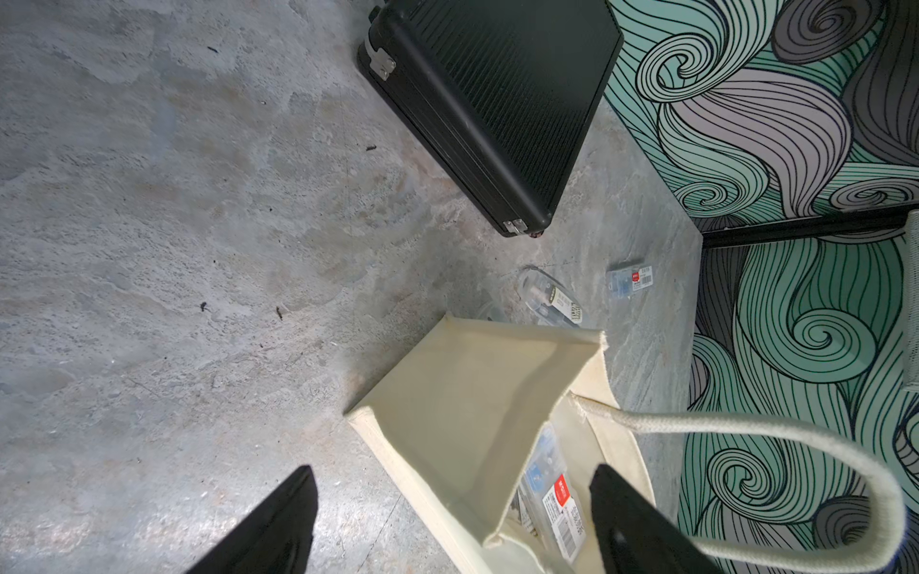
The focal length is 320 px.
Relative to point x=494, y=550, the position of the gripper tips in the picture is higher.
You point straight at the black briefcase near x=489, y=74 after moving 3 cm right and 12 cm up.
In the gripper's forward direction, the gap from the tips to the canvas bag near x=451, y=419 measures 8 cm.
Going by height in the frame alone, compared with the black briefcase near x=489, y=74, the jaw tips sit lower.
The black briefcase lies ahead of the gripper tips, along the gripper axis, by 25 cm.
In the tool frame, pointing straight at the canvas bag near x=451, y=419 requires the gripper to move down.
